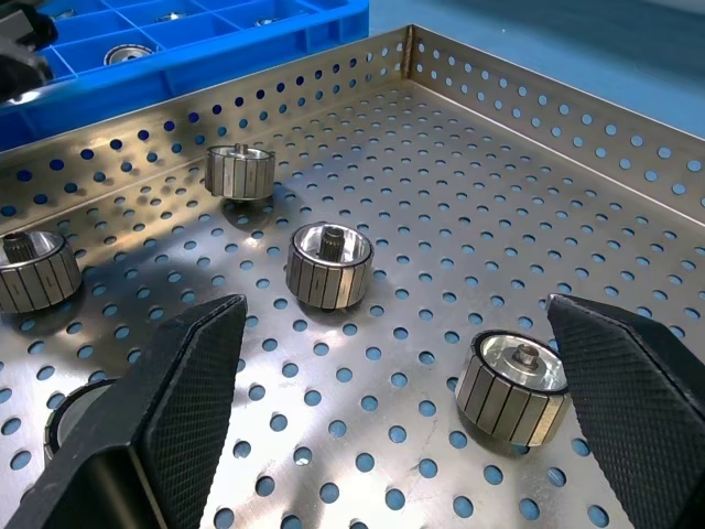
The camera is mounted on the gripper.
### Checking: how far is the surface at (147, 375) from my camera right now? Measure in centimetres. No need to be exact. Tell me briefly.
The surface at (147, 375) has a depth from the camera of 6 centimetres.

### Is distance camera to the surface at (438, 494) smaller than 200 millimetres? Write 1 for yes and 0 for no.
1

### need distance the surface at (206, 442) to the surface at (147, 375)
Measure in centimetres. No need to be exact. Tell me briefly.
The Euclidean distance from the surface at (206, 442) to the surface at (147, 375) measures 2 centimetres.

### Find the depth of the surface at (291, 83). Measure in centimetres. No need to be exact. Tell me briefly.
The surface at (291, 83) is at a depth of 29 centimetres.

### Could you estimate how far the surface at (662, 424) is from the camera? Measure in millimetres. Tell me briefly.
The surface at (662, 424) is at a depth of 64 millimetres.

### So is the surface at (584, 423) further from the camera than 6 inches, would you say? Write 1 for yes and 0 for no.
0

